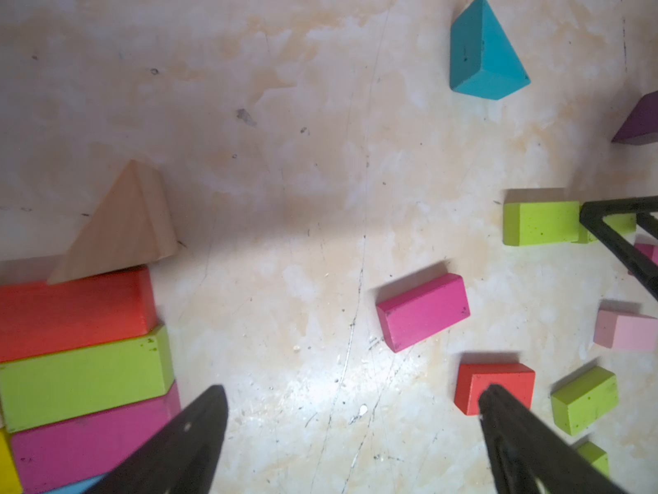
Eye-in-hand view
Q1. Tell me the along-axis distance from the gripper's tips to the magenta brick at pixel (416, 314). Answer in inches. A rough figure will do.
A1. Approximately 3 inches.

Q2. Verify: TCP axis passes within 1 inch of the magenta brick at pixel (416, 314).
A2. No

Q3. Measure the sideways offset of the blue brick at pixel (487, 71) from the jaws. Answer in inches. A rough figure will do.
A3. Should be 3 inches to the right.

Q4. How far in front of the tool tip does the blue brick at pixel (487, 71) sit along the approach axis, ignoring sideways offset (inches)? A rough figure will do.
A4. Looks like 5 inches.

Q5. How far above or below the gripper's pointing line is the blue brick at pixel (487, 71) in the wrist camera image (inches)? A rough figure will do.
A5. Offset is 4 inches up.

